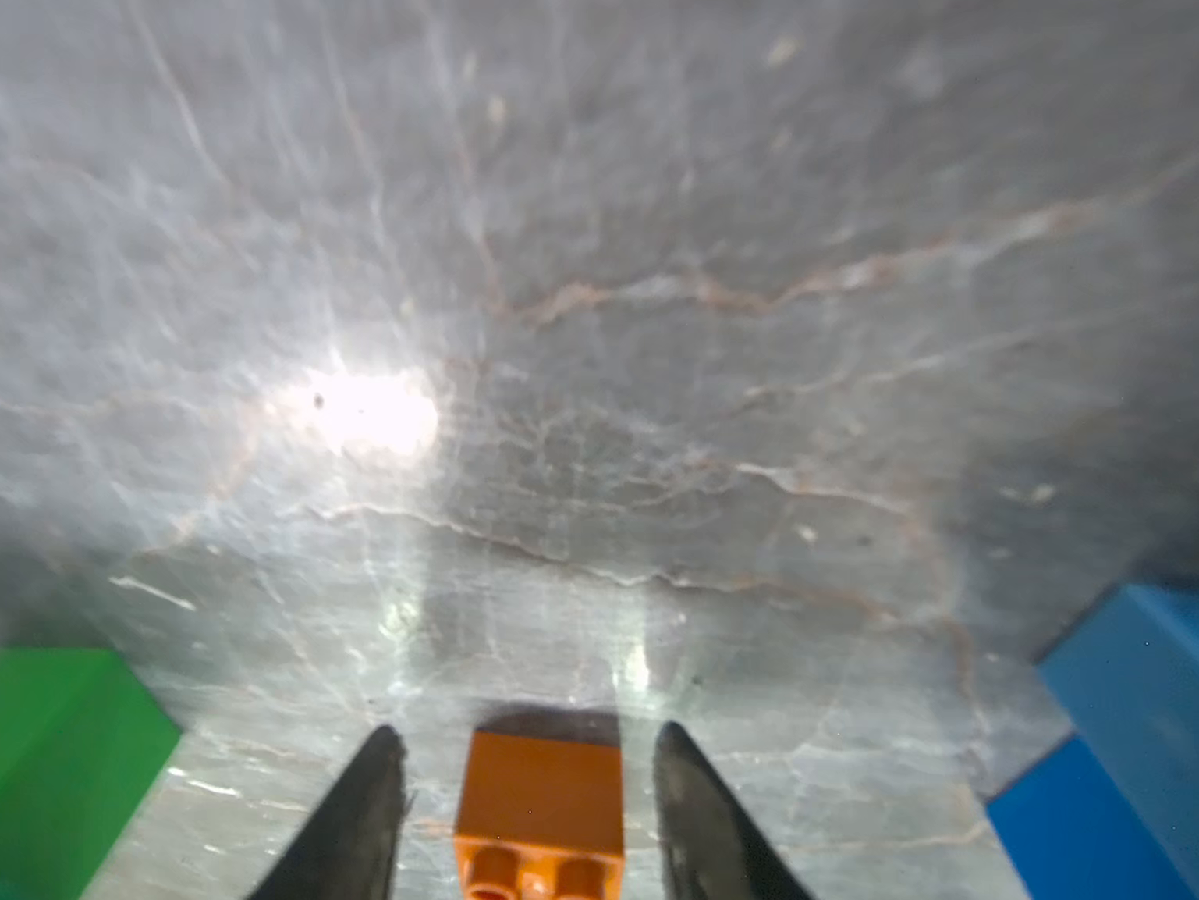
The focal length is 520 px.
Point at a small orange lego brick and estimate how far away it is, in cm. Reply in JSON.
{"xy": [540, 794], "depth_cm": 10.1}
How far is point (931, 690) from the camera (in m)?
0.089
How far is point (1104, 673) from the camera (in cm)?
7.3
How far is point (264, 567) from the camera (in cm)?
9.3
